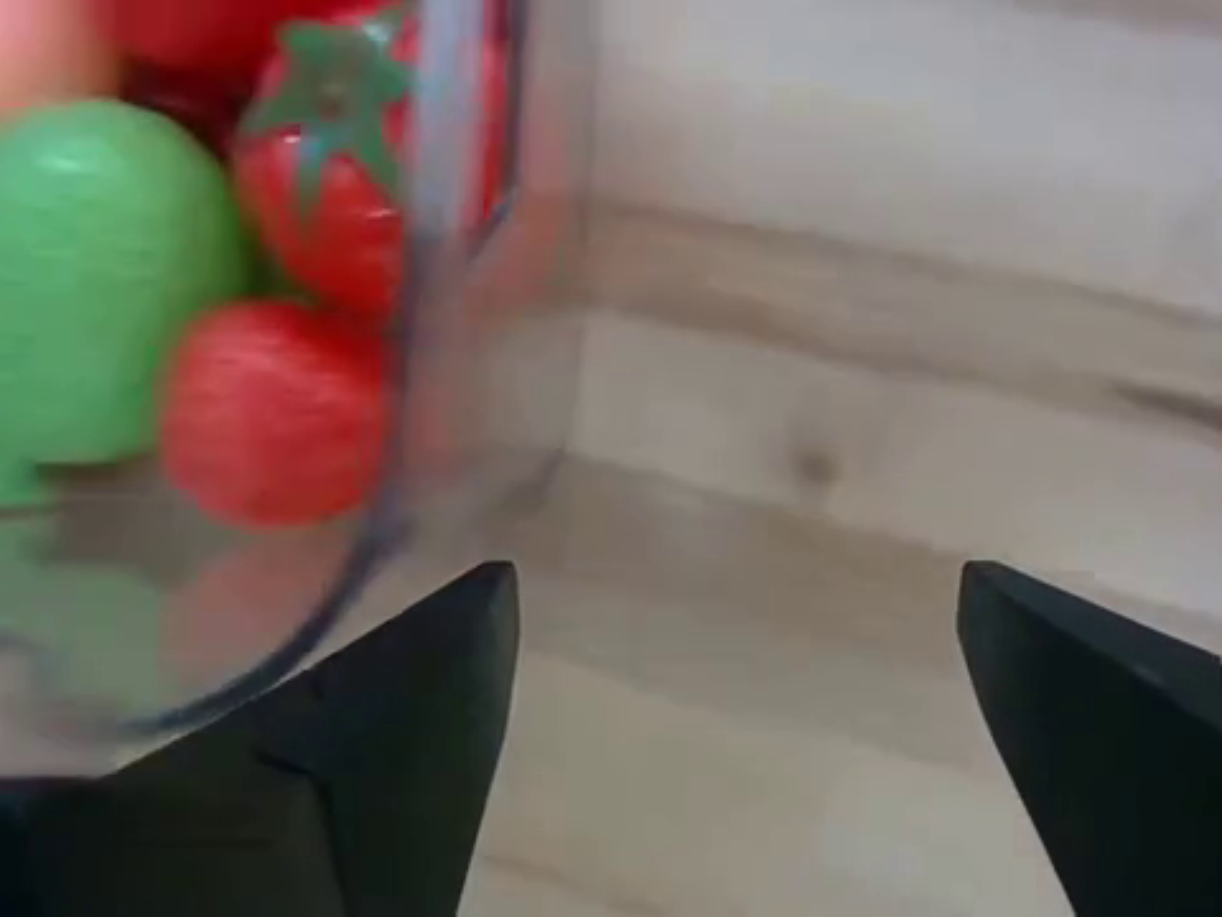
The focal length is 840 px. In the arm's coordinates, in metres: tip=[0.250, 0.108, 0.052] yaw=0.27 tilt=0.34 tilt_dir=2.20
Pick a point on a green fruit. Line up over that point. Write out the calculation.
Green fruit: pixel (49, 281)
Going straight down, the gripper lands at: (773, 532)
Gap right in the picture ≈ -0.127 m
Gap up in the picture ≈ 0.048 m
Picture right, in the arm's axes = (cos(yaw), sin(yaw)) = (cos(0.27), sin(0.27)) = (0.964, 0.267)
Picture up, in the arm's axes = (-sin(yaw), cos(yaw)) = (-0.267, 0.964)
Move = gap right × picture right + gap up × picture up = -0.127 × (0.964, 0.267) + 0.048 × (-0.267, 0.964) = (-0.135, 0.012) m
Goal = tip + move = (0.250, 0.108) + (-0.135, 0.012) = (0.115, 0.120) m
Distance to move = √((-0.135)² + 0.012²) = 0.136 m
Lined up before moving (within 0.02 m)? 0.136 ≥ 0.02, so no
